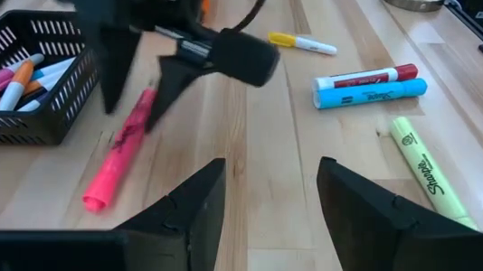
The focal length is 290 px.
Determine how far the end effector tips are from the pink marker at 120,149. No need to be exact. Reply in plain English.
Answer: Measured at the fingertips, my distance to the pink marker at 120,149 is 6 in.
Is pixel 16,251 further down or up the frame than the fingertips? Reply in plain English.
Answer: In the frame, pixel 16,251 appears further down.
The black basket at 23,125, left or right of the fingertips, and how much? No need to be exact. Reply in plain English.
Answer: The lateral shift required before the jaws line up with the black basket at 23,125 is 7 in to the left.
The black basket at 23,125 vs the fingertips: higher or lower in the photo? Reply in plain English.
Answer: The black basket at 23,125 is higher in the photo.
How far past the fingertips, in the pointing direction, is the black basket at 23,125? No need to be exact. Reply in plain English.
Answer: The approach-axis offset between the TCP and the black basket at 23,125 is 4 in.
